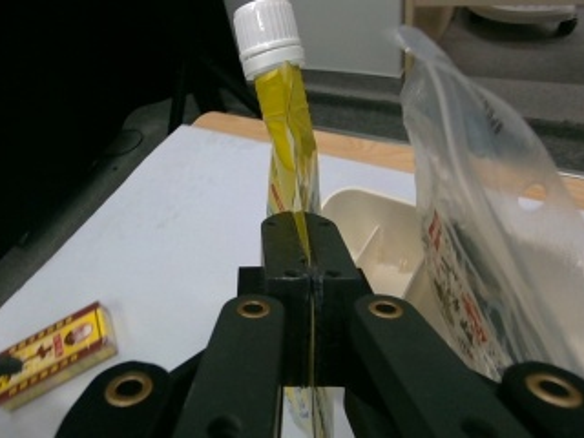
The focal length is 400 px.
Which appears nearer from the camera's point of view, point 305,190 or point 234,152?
point 305,190

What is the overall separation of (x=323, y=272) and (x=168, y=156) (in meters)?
0.55

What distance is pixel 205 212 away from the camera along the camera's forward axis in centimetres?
50.0

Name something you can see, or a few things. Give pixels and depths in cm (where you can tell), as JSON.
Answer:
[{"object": "shallow cream tray", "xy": [371, 230], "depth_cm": 37.3}, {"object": "clear plastic bag", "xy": [497, 239]}]

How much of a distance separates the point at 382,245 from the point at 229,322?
0.33 metres

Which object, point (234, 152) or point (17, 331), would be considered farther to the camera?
point (234, 152)

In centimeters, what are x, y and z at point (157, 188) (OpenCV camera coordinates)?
(-19.0, -4.3, 54.7)

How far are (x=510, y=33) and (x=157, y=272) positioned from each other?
174.4 cm

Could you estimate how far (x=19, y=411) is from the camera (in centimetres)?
37.2

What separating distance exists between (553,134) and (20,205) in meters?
1.75

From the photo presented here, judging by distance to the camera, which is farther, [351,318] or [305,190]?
[305,190]

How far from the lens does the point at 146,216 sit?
516 mm

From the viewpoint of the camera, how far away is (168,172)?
563mm

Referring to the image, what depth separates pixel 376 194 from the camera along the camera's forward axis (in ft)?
1.12

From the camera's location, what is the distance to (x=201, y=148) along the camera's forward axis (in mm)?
583

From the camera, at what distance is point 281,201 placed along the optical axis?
0.12 metres

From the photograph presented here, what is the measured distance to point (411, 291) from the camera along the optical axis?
0.33 meters

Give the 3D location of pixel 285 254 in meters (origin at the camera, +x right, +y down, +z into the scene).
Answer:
(-0.002, 0.008, 0.091)
